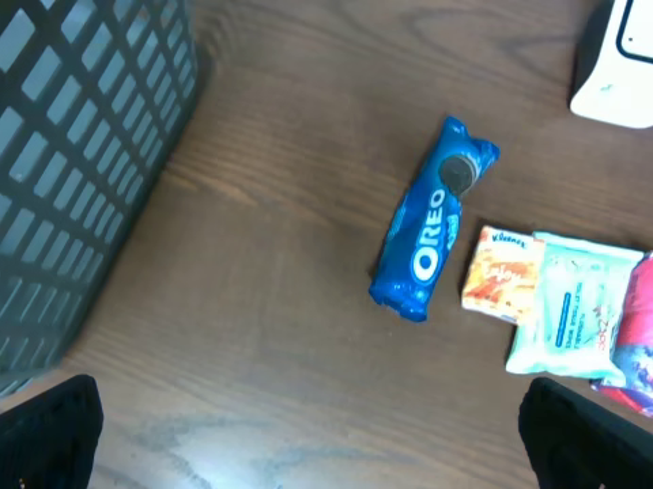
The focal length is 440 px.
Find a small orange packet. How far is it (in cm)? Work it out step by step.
Position in the image: (509, 253)
Opposite edges: (493, 315), (516, 232)
Apparent size = √((516 - 493)² + (315 - 232)²) = 86 px
Physical size ≈ 7.3 cm
Depth = focal length · physical size / apparent size = 440 · 7.3 / 86 = 37.3 cm
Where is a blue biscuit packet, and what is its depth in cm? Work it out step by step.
Position in the image: (423, 230)
Opposite edges: (400, 205), (457, 230)
Apparent size = √((457 - 400)² + (230 - 205)²) = 62 px
Physical size ≈ 5.6 cm
Depth = focal length · physical size / apparent size = 440 · 5.6 / 62 = 39.7 cm
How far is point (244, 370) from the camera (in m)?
0.38
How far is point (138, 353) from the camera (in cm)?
38.2
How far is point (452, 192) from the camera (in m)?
0.39
